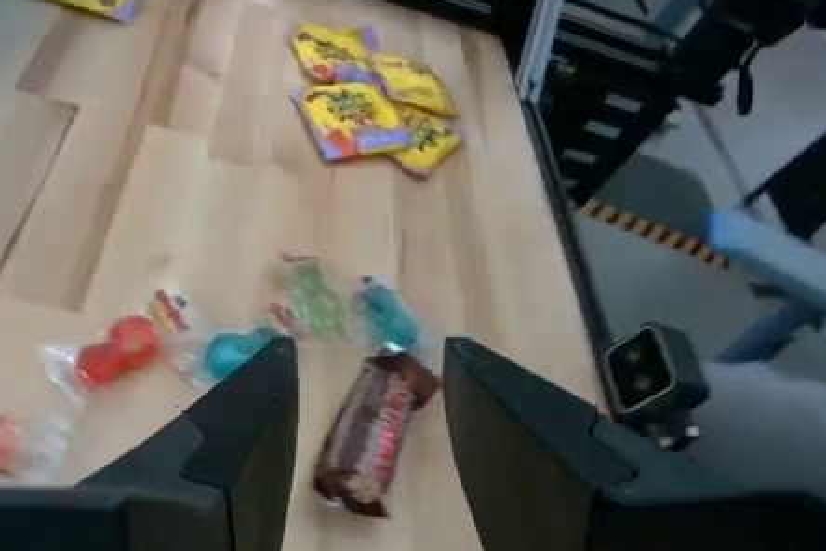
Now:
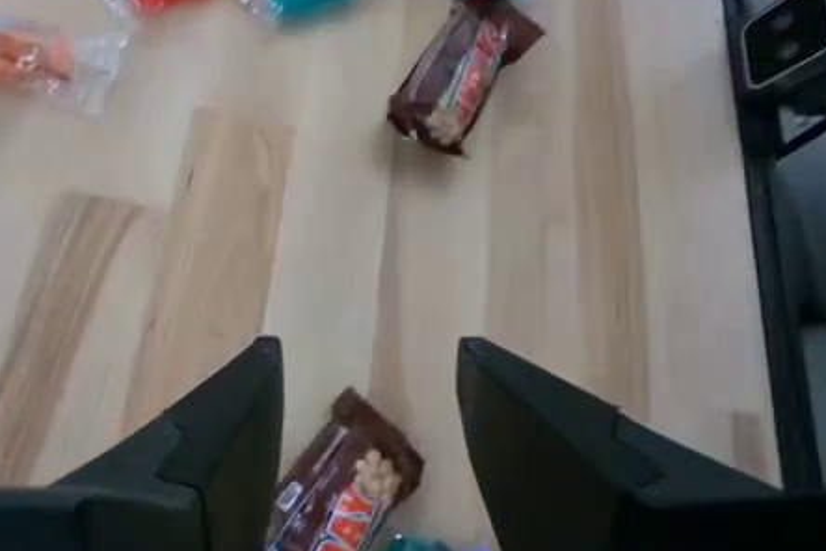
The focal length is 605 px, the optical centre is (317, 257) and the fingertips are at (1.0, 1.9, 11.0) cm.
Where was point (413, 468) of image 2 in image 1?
out of view
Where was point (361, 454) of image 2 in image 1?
out of view
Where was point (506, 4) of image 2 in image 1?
[409, 358]
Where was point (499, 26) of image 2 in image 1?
[405, 381]
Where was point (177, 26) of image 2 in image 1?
[120, 396]
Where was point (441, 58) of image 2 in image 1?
[357, 421]
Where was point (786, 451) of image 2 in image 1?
out of view
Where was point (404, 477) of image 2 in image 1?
out of view
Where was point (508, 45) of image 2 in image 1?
[414, 397]
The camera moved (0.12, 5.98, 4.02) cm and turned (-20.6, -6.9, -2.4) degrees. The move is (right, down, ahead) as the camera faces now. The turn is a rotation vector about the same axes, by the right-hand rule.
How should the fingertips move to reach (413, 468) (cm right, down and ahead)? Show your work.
Match in image 1: out of view, so can't triangulate
Estimated depth ≈ 22.0 cm
Right of the camera = (x − centre x) × depth ÷ focal length = (413 − 317) × 22.0 ÷ 605 = 3.5 cm
Down from the camera = (y − centre y) × depth ÷ focal length = (468 − 257) × 22.0 ÷ 605 = 7.7 cm
Offset = (right, down, depth) − fingertips = (3.5, 7.7, 22.0) − (1.0, 1.9, 11.0) = (2.5, 5.8, 11.0) cm
Between the fingers? no
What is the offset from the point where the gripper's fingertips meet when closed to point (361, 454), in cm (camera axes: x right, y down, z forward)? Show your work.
Match in image 1: out of view, so can't triangulate
Estimated depth ≈ 21.2 cm
Right of the camera = (x − centre x) × depth ÷ focal length = (361 − 317) × 21.2 ÷ 605 = 1.5 cm
Down from the camera = (y − centre y) × depth ÷ focal length = (454 − 257) × 21.2 ÷ 605 = 6.9 cm
Offset = (right, down, depth) − fingertips = (1.5, 6.9, 21.2) − (1.0, 1.9, 11.0) = (0.5, 5.0, 10.2) cm
Between the fingers? no
